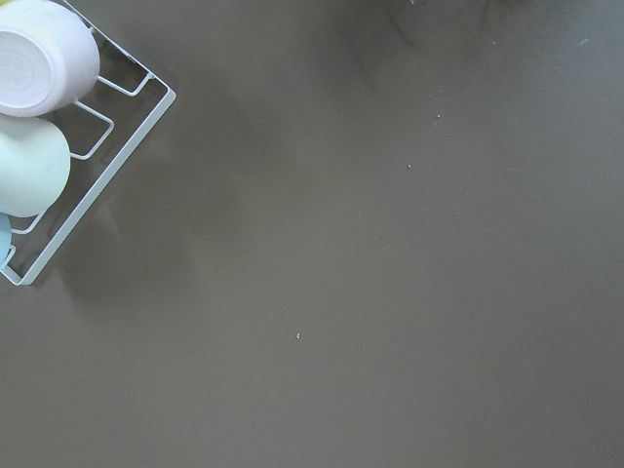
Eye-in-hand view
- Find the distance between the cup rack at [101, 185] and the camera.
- The cup rack at [101, 185] sits about 417 mm away.
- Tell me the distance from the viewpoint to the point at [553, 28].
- The point at [553, 28] sits about 376 mm away.
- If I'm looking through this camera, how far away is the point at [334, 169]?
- I'd say 392 mm.
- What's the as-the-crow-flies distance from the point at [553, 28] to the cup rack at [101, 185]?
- The distance is about 417 mm.
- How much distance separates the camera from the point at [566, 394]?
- It's about 350 mm away.
